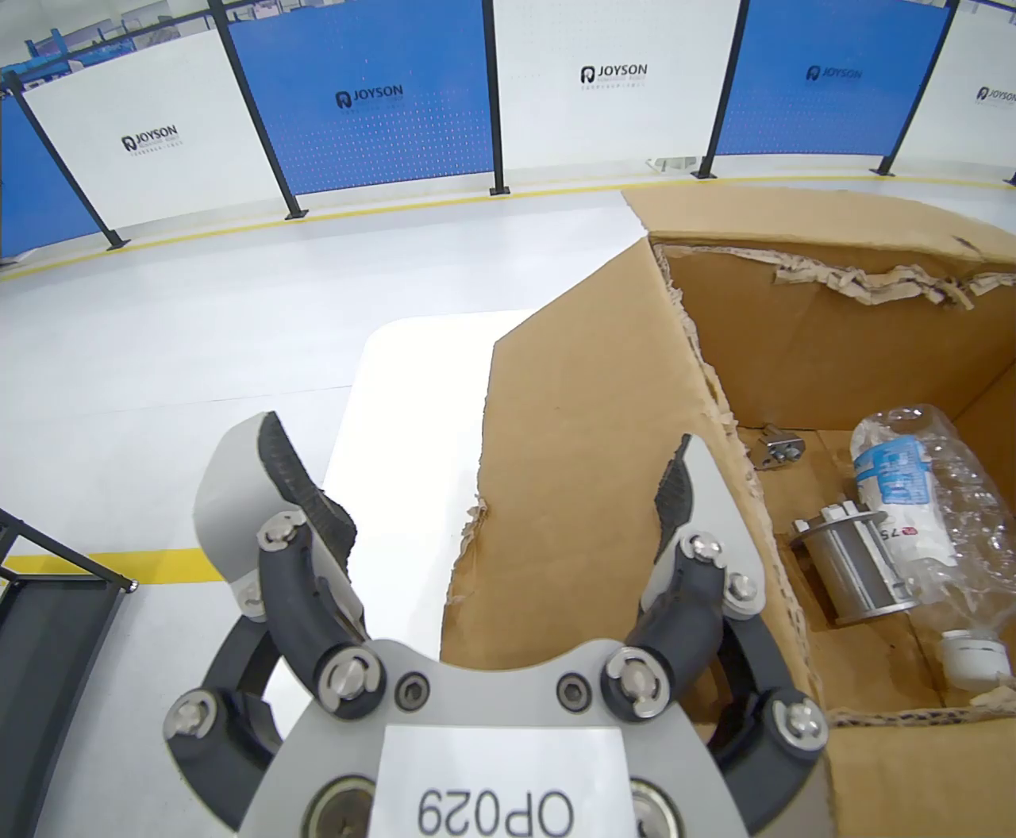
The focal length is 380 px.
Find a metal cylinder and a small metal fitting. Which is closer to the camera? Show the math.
Metal cylinder: pixel (853, 559), depth ≈ 20.5 cm
Small metal fitting: pixel (775, 447), depth ≈ 28.5 cm
Comparison: 20.5 < 28.5
Closer to the camera: metal cylinder
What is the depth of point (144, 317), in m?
1.89
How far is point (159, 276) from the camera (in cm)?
217.7
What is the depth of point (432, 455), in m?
0.32
